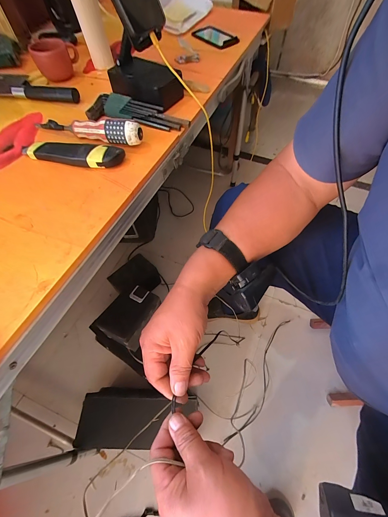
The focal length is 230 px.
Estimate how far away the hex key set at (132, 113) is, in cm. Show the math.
Edges: (89, 107), (189, 122)
True size across the line of sight ≈ 17.4 cm
Apparent size = √((189 − 89)² + (122 − 107)²) = 101 px
Distance from the camera = focal length × true size / apparent size = 230 × 17.4 / 101 = 39.6 cm
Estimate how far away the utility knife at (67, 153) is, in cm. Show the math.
Edges: (23, 148), (124, 159)
True size across the line of sight ≈ 15.1 cm
Apparent size = √((124 − 23)² + (159 − 148)²) = 102 px
Distance from the camera = focal length × true size / apparent size = 230 × 15.1 / 102 = 34.0 cm
